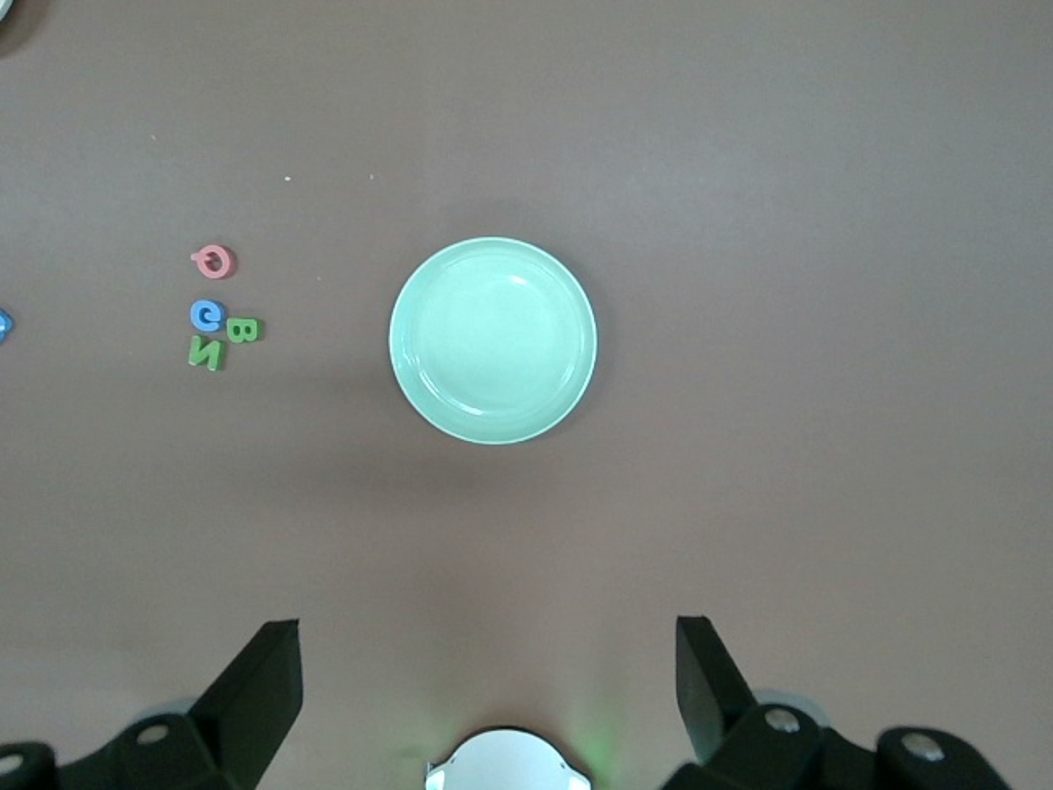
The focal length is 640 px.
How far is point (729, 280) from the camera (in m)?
0.612
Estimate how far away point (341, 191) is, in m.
0.610
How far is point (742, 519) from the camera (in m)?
0.658
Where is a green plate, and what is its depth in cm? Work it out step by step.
Position in the image: (491, 341)
Endpoints: (419, 267), (566, 414)
Span in the image = sqrt((566 - 419)**2 + (414 - 267)**2) = 208 px
True span ~ 19.8 cm
Depth = focal length * true span / span in the image = 640 * 19.8 / 208 = 60.9 cm
